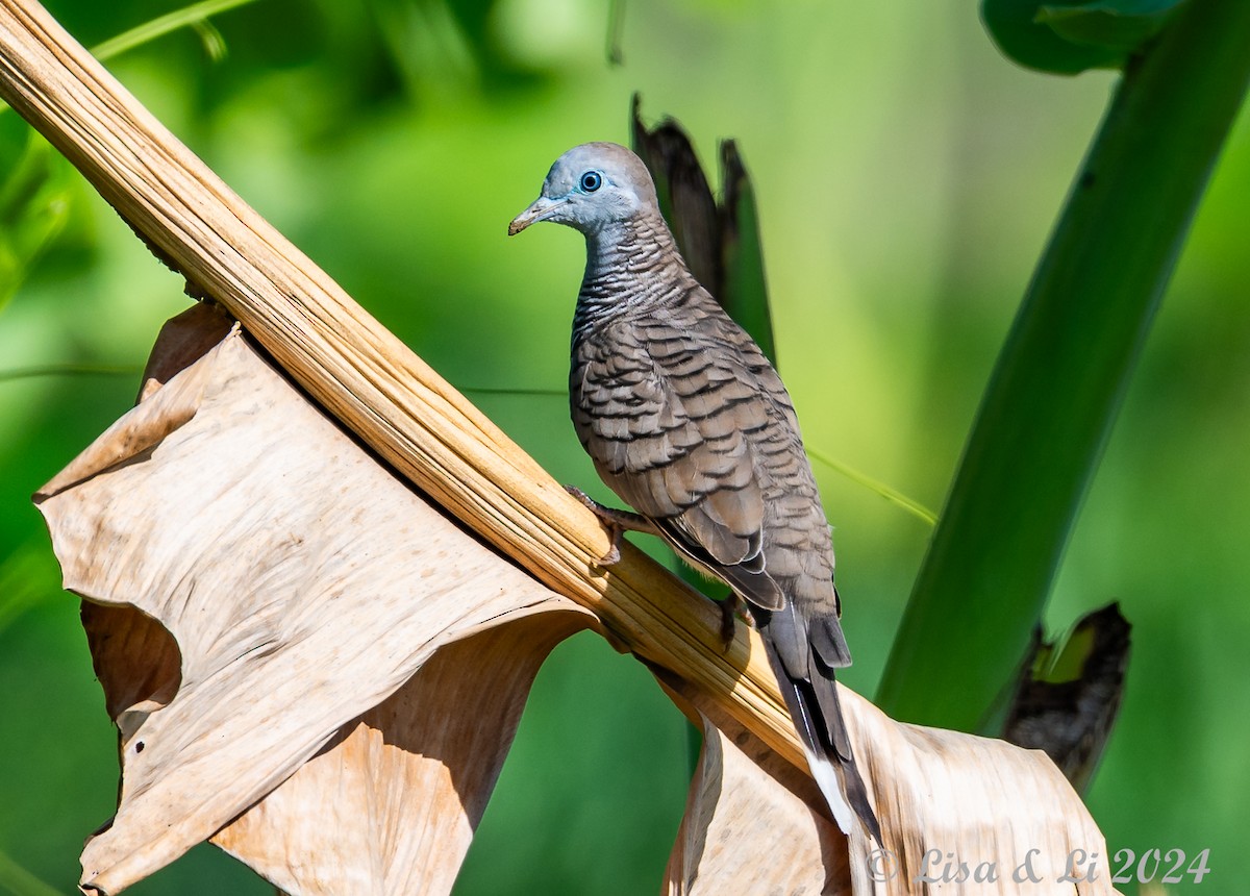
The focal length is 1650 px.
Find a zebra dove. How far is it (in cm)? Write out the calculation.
Position in the image: (702, 443)
Opposite edges: (568, 152), (877, 838)
Span in pixels = √((877 - 568)² + (838 - 152)²) = 752 px
Real span ≈ 19.5 cm
Distance = focal length × real span / span in pixels = 1650 × 19.5 / 752 = 42.8 cm
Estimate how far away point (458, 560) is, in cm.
37.5
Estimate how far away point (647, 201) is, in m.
0.483
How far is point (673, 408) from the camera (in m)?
0.430
